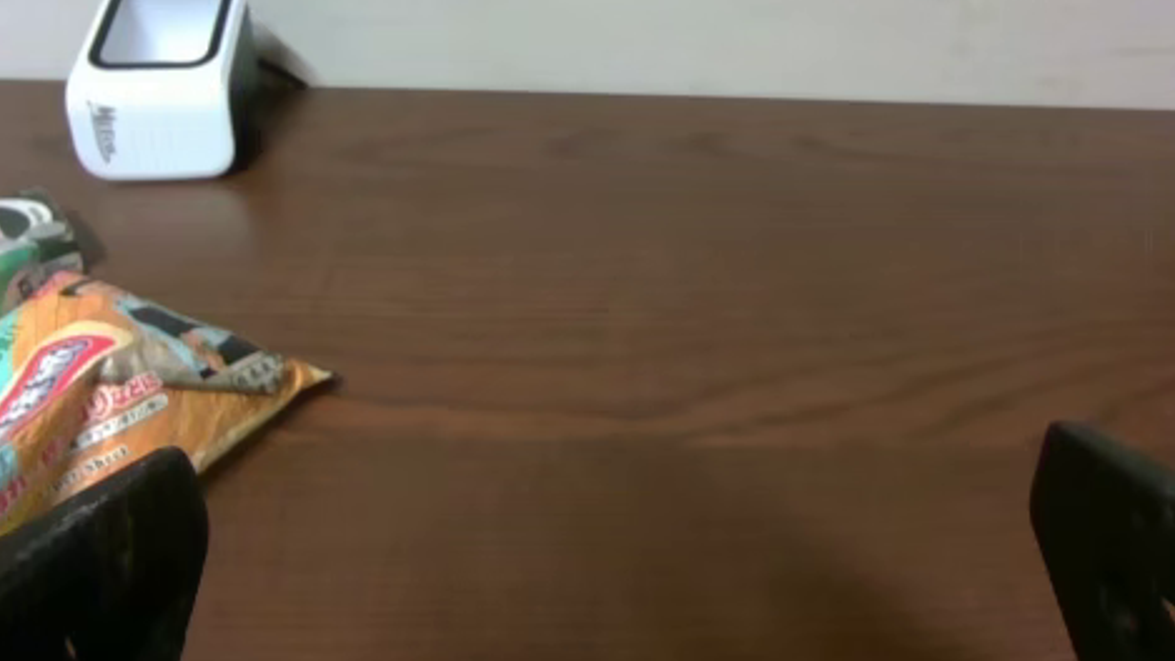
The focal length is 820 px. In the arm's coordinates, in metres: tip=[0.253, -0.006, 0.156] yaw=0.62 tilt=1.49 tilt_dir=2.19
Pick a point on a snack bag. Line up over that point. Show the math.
Snack bag: pixel (61, 396)
Spot straight below the gripper: below the picture
Offset right in the picture ≈ -0.177 m
Offset up in the picture ≈ 0.137 m
Picture right, in the arm's axes = (cos(yaw), sin(yaw)) = (cos(0.62), sin(0.62)) = (0.814, 0.581)
Picture up, in the arm's axes = (-sin(yaw), cos(yaw)) = (-0.581, 0.814)
Move = offset right × picture right + offset up × picture up = -0.177 × (0.814, 0.581) + 0.137 × (-0.581, 0.814) = (-0.224, 0.009) m
New position = tip + move = (0.253, -0.006) + (-0.224, 0.009) = (0.029, 0.003) m
Length of the move = √((-0.224)² + 0.009²) = 0.224 m
Lined up already (within 0.02 m)? 0.224 ≥ 0.02, so no
